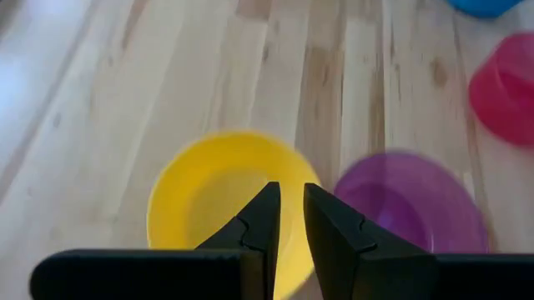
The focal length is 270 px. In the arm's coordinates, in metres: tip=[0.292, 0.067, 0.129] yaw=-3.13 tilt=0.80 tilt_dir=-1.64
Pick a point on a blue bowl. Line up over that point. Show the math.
Blue bowl: at (488, 12)
Where the gripper would land: (269, 241)
Error right in the image ~ 0.263 m
Error up in the image ~ 0.264 m
Image right, in the arm's axes = (cos(yaw), sin(yaw)) = (cos(-3.13), sin(-3.13)) = (-1.000, -0.012)
Image up, in the arm's axes = (-sin(yaw), cos(yaw)) = (0.012, -1.000)
Move = error right * image right + error up * image up = 0.263 * (-1.000, -0.012) + 0.264 * (0.012, -1.000) = (-0.260, -0.267) m
Goal = tip + move = (0.292, 0.067) + (-0.260, -0.267) = (0.032, -0.200) m
Distance to move = sqrt((-0.260)**2 + (-0.267)**2) = 0.373 m
Lined up already (within 0.02 m)? 0.373 >= 0.02, so no
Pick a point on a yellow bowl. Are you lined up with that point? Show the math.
Yellow bowl: at (214, 177)
Where the gripper would land: (269, 241)
Error right in the image ~ -0.047 m
Error up in the image ~ 0.048 m
Image right, in the arm's axes = (cos(yaw), sin(yaw)) = (cos(-3.13), sin(-3.13)) = (-1.000, -0.012)
Image up, in the arm's axes = (-sin(yaw), cos(yaw)) = (0.012, -1.000)
Move = error right * image right + error up * image up = -0.047 * (-1.000, -0.012) + 0.048 * (0.012, -1.000) = (0.048, -0.047) m
Goal = tip + move = (0.292, 0.067) + (0.048, -0.047) = (0.340, 0.020) m
Distance to move = sqrt(0.048**2 + (-0.047)**2) = 0.067 m
Lined up (within 0.02 m)? 0.067 >= 0.02, so no
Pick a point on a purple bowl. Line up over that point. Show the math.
Purple bowl: at (395, 187)
Where the gripper would land: (269, 241)
Error right in the image ~ 0.116 m
Error up in the image ~ 0.049 m
Image right, in the arm's axes = (cos(yaw), sin(yaw)) = (cos(-3.13), sin(-3.13)) = (-1.000, -0.012)
Image up, in the arm's axes = (-sin(yaw), cos(yaw)) = (0.012, -1.000)
Move = error right * image right + error up * image up = 0.116 * (-1.000, -0.012) + 0.049 * (0.012, -1.000) = (-0.115, -0.050) m
Goal = tip + move = (0.292, 0.067) + (-0.115, -0.050) = (0.177, 0.017) m
Distance to move = sqrt((-0.115)**2 + (-0.050)**2) = 0.125 m
Lined up already (within 0.02 m)? 0.125 >= 0.02, so no
